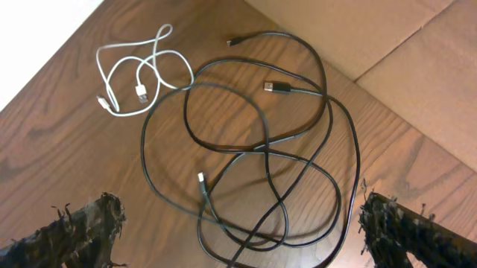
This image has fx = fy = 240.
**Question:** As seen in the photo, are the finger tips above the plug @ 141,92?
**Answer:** No.

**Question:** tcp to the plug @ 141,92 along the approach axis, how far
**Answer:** 0.305 meters.

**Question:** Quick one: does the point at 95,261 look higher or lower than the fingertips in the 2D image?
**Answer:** Lower.

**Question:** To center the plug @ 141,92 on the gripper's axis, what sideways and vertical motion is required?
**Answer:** Left by 0.153 meters / down by 0.031 meters.

